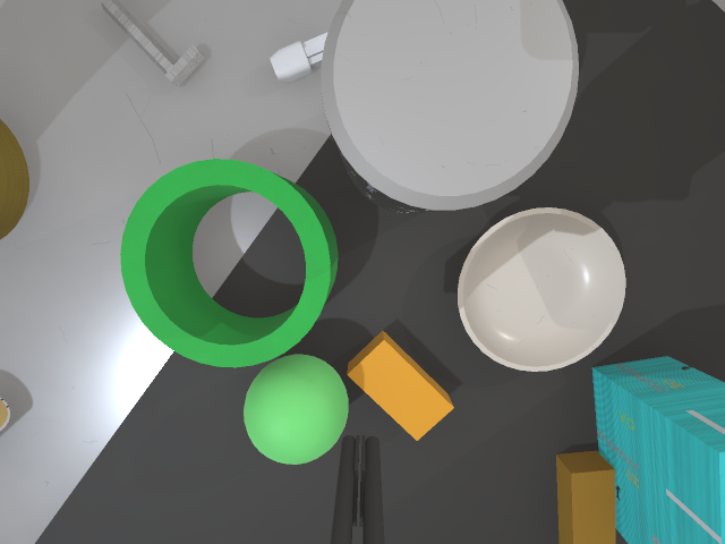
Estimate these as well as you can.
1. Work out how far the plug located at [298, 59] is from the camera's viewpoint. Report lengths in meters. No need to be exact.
Looks like 0.19 meters.
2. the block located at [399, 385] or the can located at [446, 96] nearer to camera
Going with the can.
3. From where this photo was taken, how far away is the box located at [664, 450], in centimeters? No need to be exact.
18 centimeters.
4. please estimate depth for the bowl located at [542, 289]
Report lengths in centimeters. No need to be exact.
It's about 22 centimeters away.
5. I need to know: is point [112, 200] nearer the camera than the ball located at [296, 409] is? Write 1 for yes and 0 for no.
0
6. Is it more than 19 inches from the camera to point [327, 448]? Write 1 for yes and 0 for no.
0
